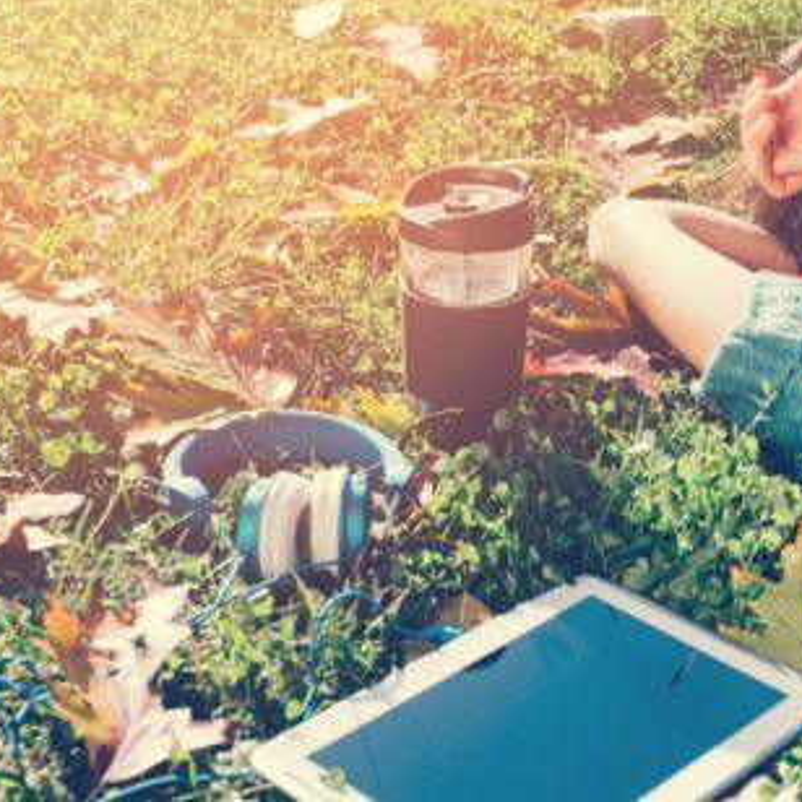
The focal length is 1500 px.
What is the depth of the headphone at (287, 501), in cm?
228.8
